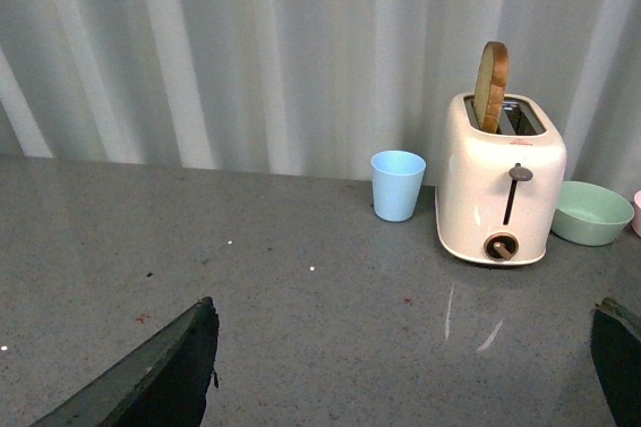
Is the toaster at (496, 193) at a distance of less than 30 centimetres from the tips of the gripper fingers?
no

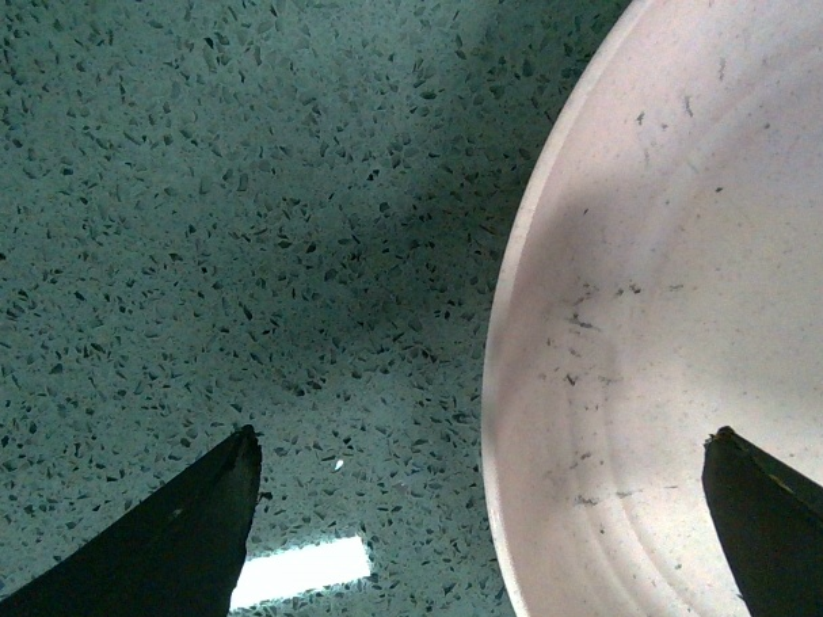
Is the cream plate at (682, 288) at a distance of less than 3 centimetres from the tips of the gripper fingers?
no

